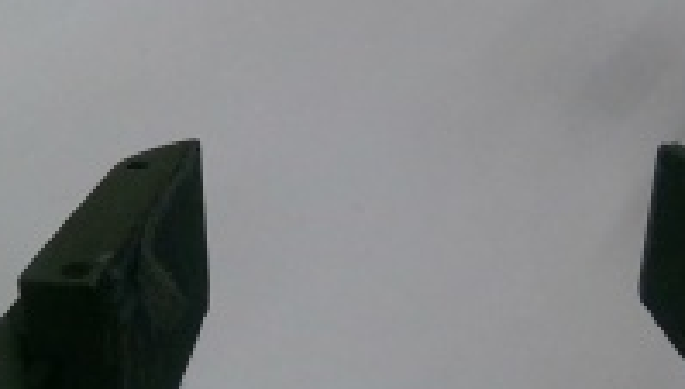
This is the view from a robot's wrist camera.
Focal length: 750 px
Query: Looking at this photo, what's the depth of the surface at x=401, y=352 (inches)? Leave out the unit.
Result: 10.4
Query: Calculate the distance from the surface at x=80, y=12 to the surface at x=87, y=187. (in inches) Leave out the unit.
Result: 3.8
Query: What distance is the surface at x=191, y=259 from the camera at (inches)? Leave out the unit.
Result: 3.8
Query: What is the distance between the camera and the surface at x=80, y=12 (inches)? Leave out the unit.
Result: 12.9
